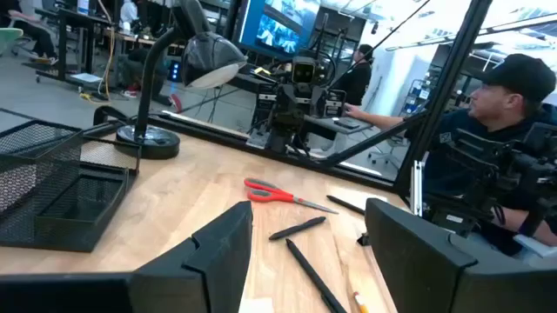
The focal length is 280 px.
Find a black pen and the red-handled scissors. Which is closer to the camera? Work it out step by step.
Black pen: pixel (316, 221), depth ≈ 49.3 cm
Red-handled scissors: pixel (264, 192), depth ≈ 55.3 cm
Comparison: 49.3 < 55.3
Closer: black pen
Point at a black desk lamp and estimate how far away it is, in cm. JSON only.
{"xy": [213, 60], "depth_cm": 51.2}
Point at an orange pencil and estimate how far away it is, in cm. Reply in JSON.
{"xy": [357, 295], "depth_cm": 34.8}
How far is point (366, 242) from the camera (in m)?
0.480
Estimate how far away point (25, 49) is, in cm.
385.3
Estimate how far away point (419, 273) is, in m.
0.071
